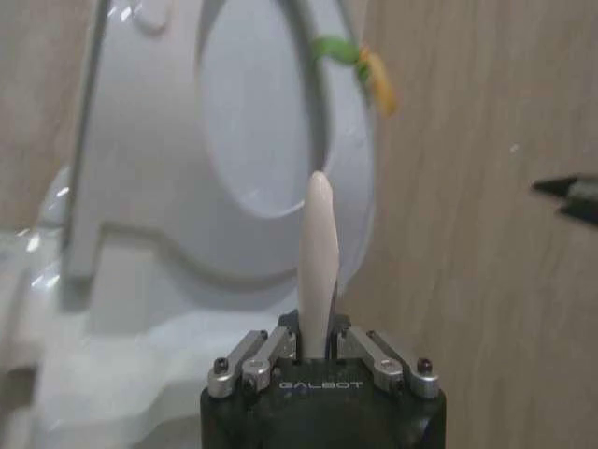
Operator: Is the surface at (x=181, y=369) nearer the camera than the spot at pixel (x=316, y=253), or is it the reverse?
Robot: The spot at pixel (x=316, y=253).
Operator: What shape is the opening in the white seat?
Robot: The opening is a rounded oval.
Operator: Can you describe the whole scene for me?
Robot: A robot gripper is seen from above in what looks like a bathroom, with a white toilet and its seat on the left. A green and yellow item is attached to the edge of the seat, and the background on the right is a beige, streaked surface. The dark tip of another object pokes in from the right edge.
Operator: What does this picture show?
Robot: It shows a black robotic gripper with a pale, pointed finger in front of a white toilet seat.
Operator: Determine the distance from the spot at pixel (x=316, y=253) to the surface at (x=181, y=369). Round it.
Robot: 0.24 m.
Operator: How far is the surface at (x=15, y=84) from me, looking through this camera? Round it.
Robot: 0.50 m.
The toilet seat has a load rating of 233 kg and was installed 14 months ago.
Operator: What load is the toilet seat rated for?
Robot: 233 kg
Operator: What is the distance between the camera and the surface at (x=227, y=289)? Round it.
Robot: 0.40 m.
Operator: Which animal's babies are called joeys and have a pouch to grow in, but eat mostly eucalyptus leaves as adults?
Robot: That animal is the koala.
